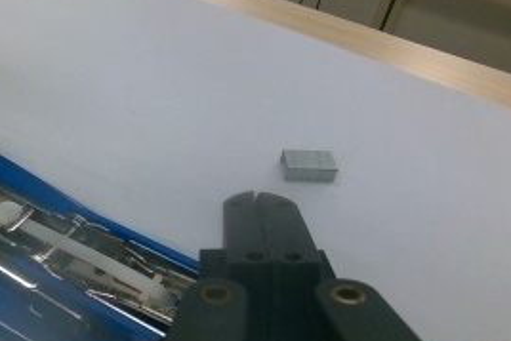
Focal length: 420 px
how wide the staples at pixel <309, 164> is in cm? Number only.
1.4
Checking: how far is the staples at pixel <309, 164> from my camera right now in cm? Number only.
18.6
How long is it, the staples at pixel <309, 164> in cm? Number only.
2.5
